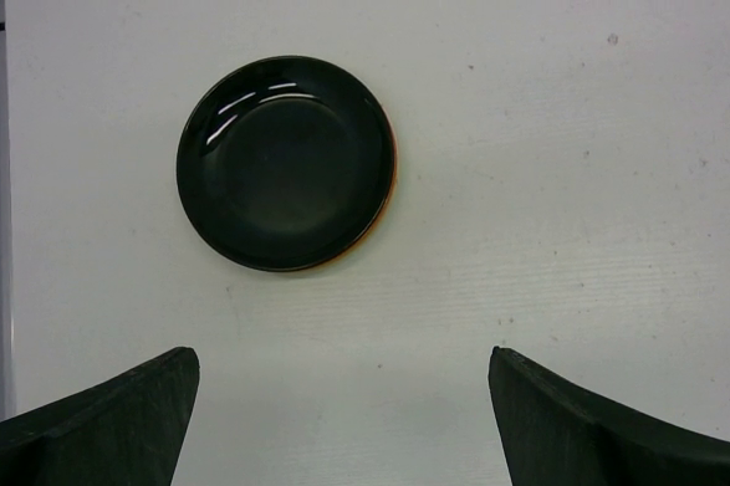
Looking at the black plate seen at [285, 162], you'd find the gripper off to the right in this shot.
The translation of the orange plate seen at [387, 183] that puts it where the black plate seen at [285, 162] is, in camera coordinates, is 70 mm left, 20 mm up and 19 mm forward.
